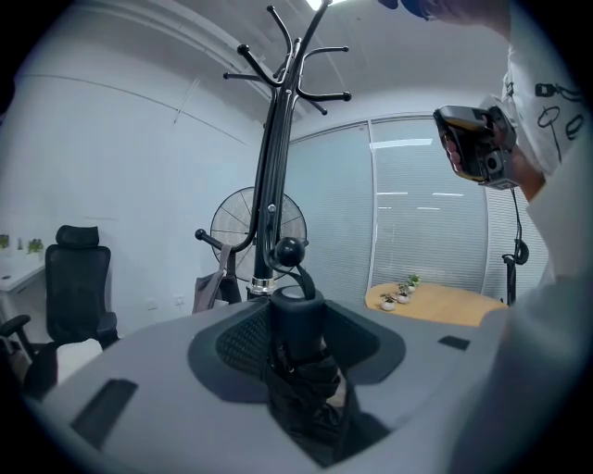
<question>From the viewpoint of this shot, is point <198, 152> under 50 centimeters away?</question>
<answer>no</answer>
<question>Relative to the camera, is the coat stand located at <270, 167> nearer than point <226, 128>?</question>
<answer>yes</answer>
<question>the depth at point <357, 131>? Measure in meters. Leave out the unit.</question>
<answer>1.277</answer>
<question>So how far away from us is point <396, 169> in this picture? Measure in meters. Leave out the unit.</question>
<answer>1.092</answer>
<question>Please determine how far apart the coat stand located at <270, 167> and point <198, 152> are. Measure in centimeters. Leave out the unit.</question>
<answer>144.5</answer>
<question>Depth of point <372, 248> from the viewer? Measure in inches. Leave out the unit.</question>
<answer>47.6</answer>
